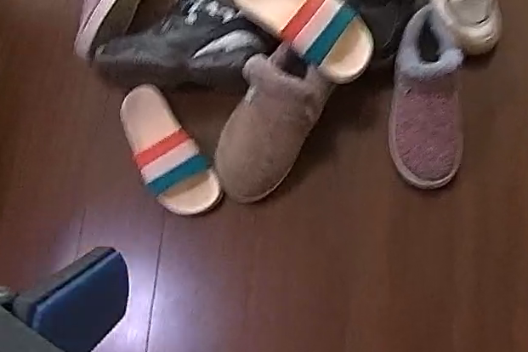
Width across the striped slide sandal @ <170, 153>, please. Give it in cm. Roughly is fine. Number only. 10
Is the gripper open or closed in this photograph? This cannot be determined, as only one side of the gripper is clearly visible.
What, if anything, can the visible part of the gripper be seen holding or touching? Nothing visible
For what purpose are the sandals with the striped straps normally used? Wearing on the feet
What's the grasp width for the purple knit slipper @ <425, 119>, in cm? Roughly is fine. Number only. 10
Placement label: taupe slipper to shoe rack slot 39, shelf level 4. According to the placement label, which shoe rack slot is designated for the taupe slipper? Slot 39
